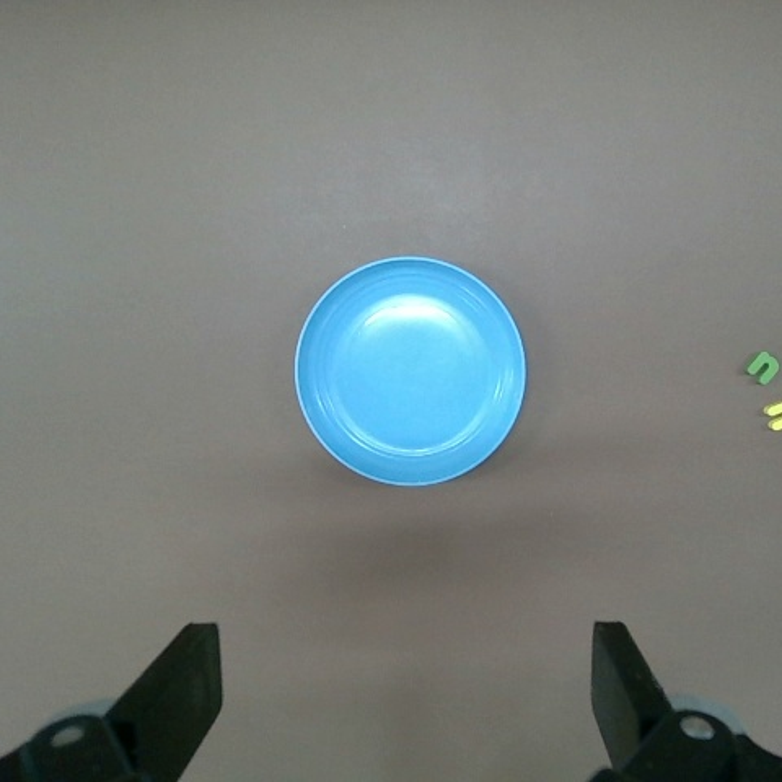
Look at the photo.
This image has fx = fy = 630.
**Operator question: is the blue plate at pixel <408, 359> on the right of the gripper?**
No.

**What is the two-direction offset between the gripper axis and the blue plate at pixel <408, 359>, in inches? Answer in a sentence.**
Move the gripper 1.0 inches to the left and 2.4 inches up.

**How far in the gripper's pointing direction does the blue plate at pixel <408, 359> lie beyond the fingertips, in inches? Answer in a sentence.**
To be level with the blue plate at pixel <408, 359>, the gripper must still advance 15.7 inches.

